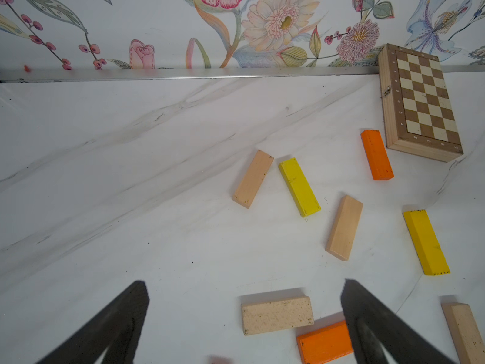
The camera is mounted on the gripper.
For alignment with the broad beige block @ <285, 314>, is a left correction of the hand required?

Nope.

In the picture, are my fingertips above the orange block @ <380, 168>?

Nope.

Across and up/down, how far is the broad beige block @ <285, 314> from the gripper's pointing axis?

Right by 0.050 m, down by 0.168 m.

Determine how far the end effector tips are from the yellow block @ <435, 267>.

0.344 m.

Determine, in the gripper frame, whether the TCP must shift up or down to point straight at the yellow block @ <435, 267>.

Down.

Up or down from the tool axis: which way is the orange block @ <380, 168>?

Down.

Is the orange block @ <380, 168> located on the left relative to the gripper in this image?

Nope.

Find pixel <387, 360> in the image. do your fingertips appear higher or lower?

Higher.

